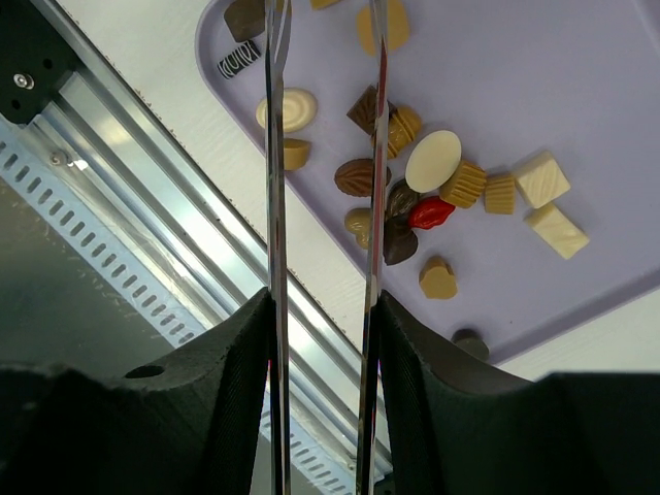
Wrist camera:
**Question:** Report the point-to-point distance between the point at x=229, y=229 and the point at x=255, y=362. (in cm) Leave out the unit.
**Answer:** 20.7

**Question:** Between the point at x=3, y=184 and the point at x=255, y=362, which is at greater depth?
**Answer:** point at x=3, y=184

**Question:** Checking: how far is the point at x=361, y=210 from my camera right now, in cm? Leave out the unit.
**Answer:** 27.3

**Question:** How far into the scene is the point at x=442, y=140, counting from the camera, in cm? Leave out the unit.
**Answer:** 23.8

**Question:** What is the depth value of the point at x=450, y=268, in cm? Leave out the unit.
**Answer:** 27.8

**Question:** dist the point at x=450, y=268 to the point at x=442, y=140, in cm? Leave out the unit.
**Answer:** 8.9

